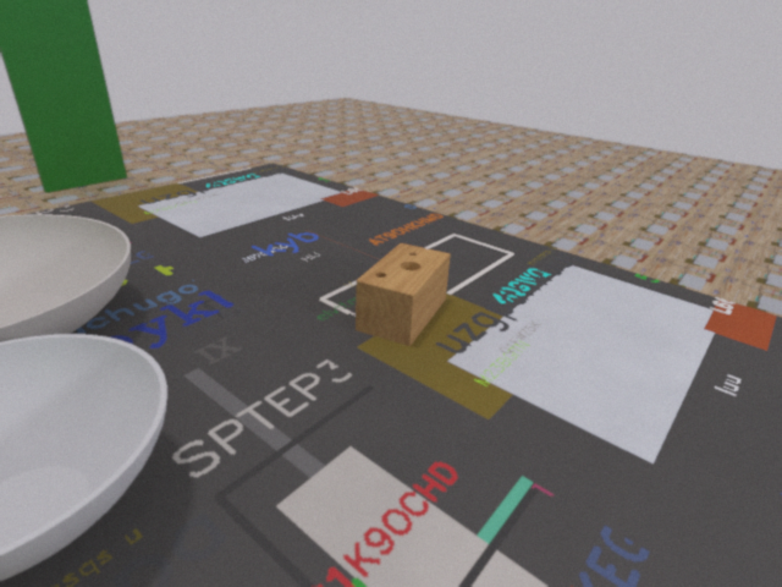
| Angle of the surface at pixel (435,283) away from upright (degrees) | 0° |
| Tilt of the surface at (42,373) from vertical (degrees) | 34° |
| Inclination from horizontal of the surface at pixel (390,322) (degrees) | 90° |
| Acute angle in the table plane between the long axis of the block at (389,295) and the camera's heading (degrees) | 24° |
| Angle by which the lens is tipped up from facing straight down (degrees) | 61° |
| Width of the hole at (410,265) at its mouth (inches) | 0.5 inches |
